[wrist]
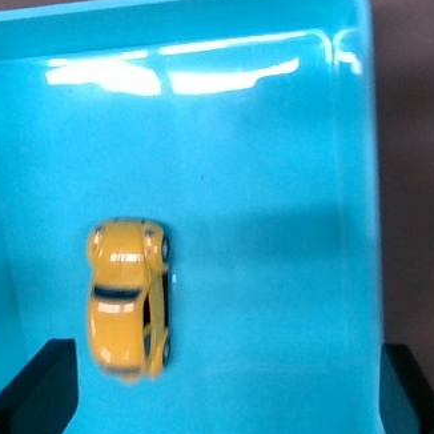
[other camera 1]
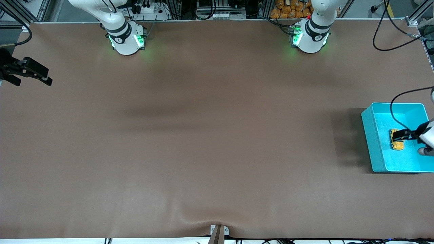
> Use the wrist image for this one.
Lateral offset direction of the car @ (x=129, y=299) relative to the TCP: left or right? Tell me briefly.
To center on the car @ (x=129, y=299), the arm must translate left.
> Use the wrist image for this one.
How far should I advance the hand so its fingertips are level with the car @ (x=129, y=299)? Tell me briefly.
Only counting the approach direction, the car @ (x=129, y=299) is forward of the fingertip plane by 14cm.
